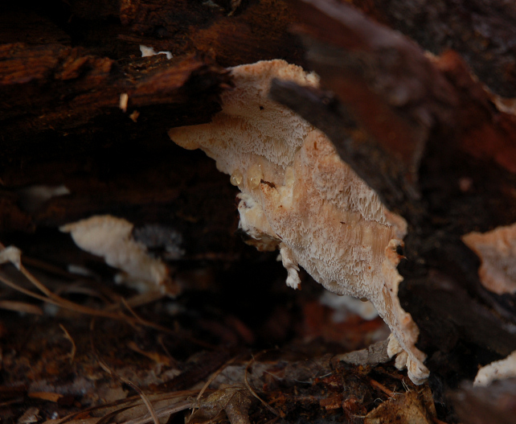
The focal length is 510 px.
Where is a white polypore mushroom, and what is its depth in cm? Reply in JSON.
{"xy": [306, 198], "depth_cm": 8.8}
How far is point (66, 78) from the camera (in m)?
0.087
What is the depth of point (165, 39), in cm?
9.4
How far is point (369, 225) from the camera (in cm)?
8.6
